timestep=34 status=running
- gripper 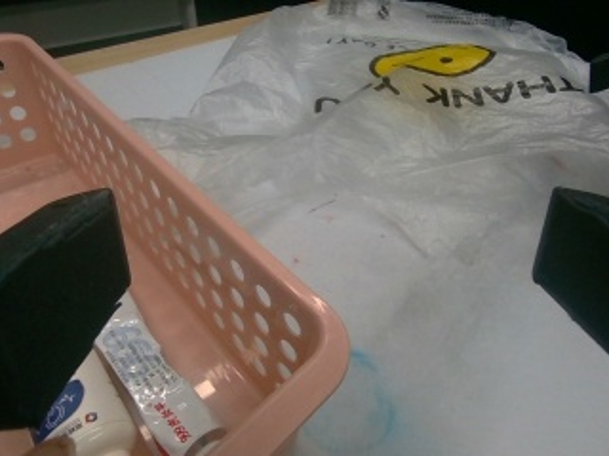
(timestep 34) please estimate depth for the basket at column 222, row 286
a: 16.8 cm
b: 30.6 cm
a
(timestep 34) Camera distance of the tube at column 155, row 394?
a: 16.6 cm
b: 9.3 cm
a
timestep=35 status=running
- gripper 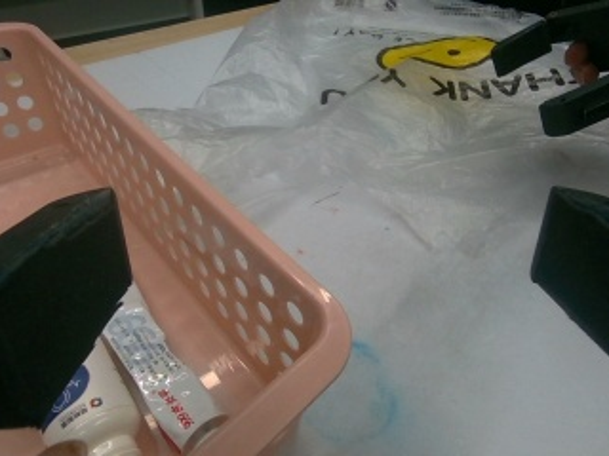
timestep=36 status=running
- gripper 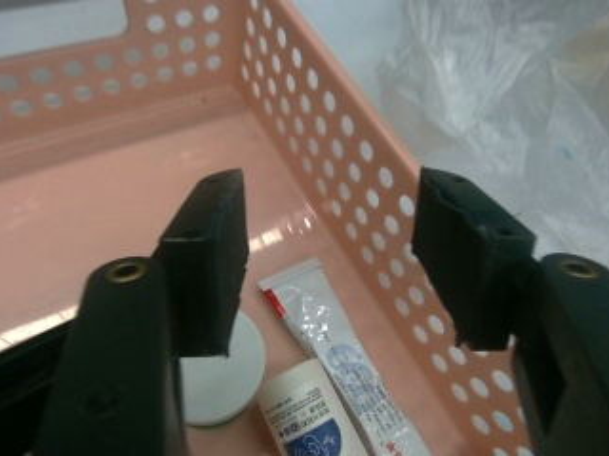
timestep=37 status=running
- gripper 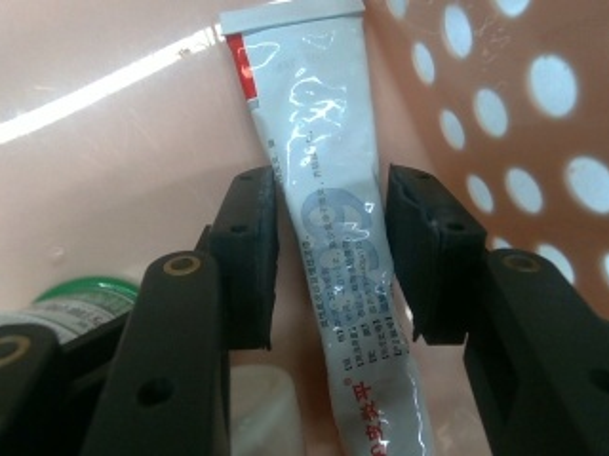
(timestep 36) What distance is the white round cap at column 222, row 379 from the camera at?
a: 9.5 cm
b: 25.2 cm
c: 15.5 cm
c
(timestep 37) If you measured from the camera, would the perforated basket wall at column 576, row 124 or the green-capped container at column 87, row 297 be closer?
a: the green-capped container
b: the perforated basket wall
b
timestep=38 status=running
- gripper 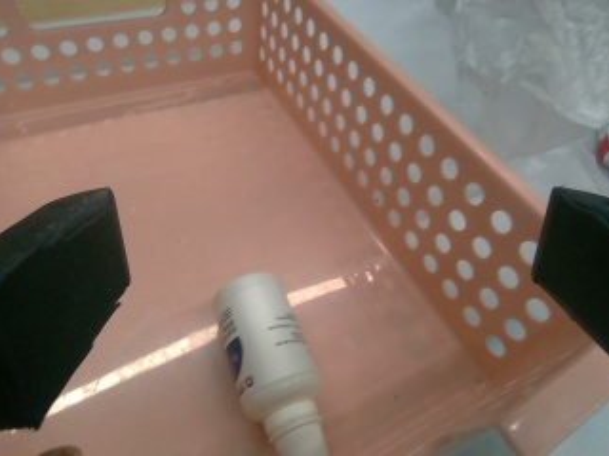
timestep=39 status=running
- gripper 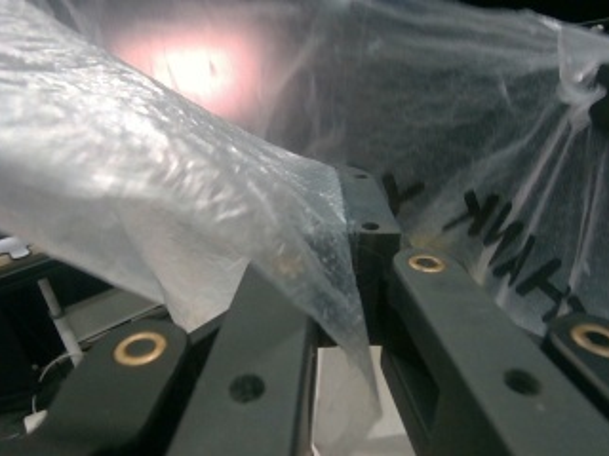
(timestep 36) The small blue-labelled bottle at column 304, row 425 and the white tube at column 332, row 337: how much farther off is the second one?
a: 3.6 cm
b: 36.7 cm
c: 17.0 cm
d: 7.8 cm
a
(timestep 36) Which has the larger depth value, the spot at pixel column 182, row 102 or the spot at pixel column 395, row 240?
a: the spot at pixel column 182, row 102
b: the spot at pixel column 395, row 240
a
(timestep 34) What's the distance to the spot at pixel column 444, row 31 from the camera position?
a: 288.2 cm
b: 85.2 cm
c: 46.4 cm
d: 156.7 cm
c
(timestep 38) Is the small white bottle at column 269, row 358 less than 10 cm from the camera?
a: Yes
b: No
b
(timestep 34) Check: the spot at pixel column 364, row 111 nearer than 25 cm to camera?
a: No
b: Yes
a
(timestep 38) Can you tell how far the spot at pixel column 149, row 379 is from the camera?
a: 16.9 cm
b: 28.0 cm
a
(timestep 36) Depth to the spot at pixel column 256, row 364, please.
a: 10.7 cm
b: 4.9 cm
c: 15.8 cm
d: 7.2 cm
c
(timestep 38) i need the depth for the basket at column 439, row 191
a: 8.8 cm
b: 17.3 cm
b
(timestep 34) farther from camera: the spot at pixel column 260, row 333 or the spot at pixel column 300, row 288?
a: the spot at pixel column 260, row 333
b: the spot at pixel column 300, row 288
a
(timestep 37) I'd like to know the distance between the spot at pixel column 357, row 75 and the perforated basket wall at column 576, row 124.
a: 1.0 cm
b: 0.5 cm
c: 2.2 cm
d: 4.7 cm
d
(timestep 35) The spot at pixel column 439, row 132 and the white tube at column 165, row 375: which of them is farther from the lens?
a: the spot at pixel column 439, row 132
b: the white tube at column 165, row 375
a
